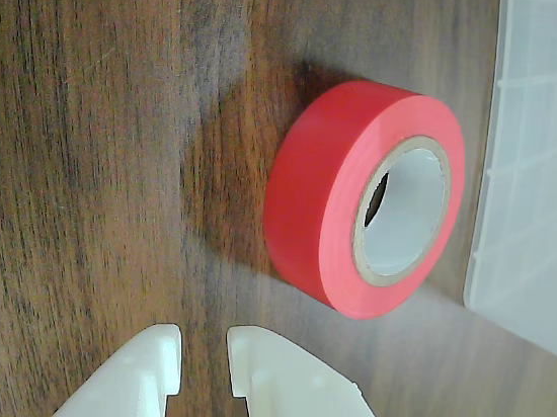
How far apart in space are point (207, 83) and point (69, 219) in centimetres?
4.6

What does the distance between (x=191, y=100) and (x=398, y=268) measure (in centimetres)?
9.0

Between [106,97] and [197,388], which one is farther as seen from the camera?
[197,388]

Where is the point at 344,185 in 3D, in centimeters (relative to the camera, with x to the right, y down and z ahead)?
(1.7, -0.6, 12.0)

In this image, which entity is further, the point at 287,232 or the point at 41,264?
the point at 287,232

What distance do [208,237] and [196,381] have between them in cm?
5.7

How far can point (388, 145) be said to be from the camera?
12.4cm

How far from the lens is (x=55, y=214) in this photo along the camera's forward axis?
9.4 cm

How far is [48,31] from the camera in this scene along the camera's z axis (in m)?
0.077

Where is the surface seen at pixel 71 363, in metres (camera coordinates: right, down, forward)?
(-0.057, 0.044, 0.112)

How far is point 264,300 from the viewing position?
15.6 centimetres

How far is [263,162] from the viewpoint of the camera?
0.130m

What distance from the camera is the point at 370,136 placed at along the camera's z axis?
4.66 inches

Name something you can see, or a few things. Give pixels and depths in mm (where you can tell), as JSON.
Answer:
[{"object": "box", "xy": [534, 165]}, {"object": "tape", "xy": [320, 201], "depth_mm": 120}]

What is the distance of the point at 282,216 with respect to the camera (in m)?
0.132

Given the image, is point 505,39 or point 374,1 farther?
point 505,39

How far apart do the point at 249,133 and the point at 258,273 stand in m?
0.049

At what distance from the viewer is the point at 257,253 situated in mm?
144
